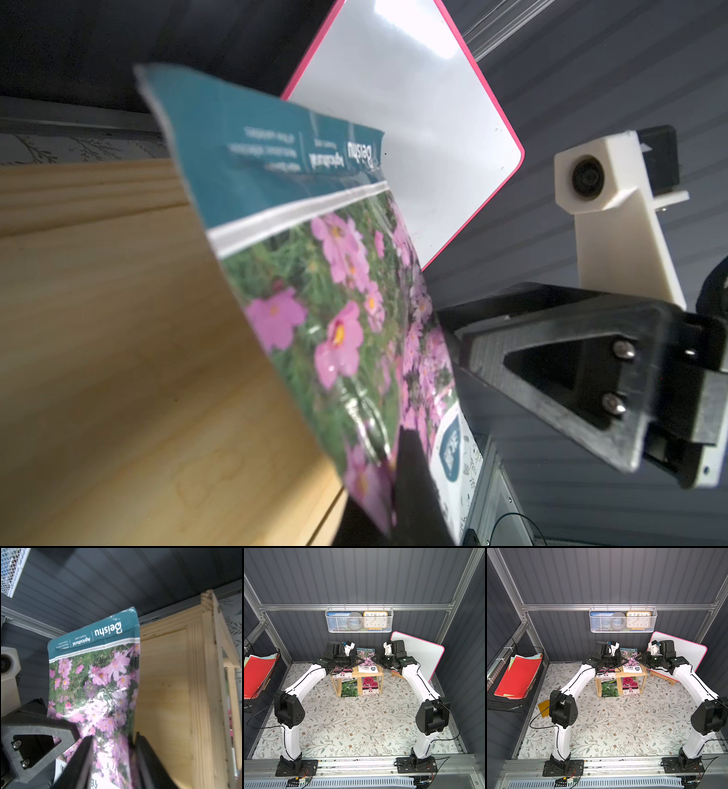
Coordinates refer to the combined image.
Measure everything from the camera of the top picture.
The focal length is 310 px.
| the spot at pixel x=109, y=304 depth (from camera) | 0.11 m |
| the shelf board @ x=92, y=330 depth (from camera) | 0.10 m |
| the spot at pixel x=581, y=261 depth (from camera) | 0.17 m |
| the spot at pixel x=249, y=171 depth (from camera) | 0.07 m |
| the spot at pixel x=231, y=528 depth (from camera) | 0.11 m |
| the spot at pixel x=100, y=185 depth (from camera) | 0.12 m |
